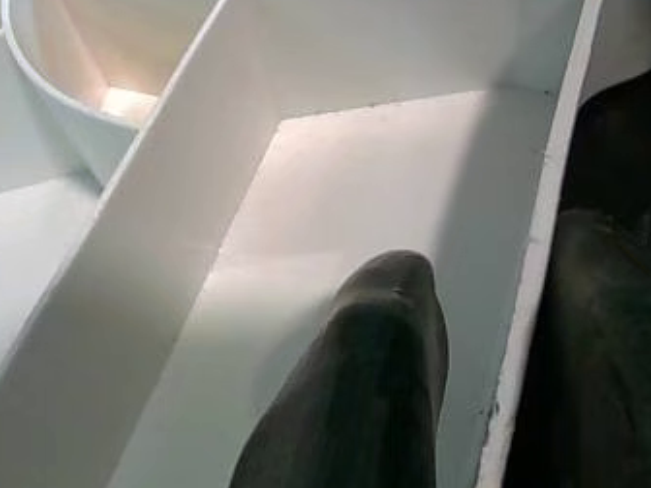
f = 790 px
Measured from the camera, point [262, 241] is 5.8 inches away.
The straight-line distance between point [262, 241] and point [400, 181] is 1.1 inches.
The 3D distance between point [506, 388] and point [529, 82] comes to 3.4 inches.
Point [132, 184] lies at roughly 5.0 inches from the camera.
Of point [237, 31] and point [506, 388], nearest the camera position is point [506, 388].
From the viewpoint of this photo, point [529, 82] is 5.8 inches away.
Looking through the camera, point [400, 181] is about 5.8 inches away.
